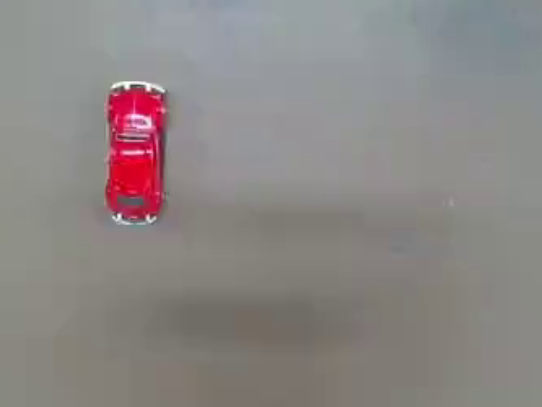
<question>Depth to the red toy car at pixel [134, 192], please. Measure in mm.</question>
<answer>509 millimetres</answer>
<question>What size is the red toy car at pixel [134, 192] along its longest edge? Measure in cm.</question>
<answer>11.5 centimetres</answer>
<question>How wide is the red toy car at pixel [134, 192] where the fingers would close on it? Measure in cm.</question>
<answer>4.1 centimetres</answer>
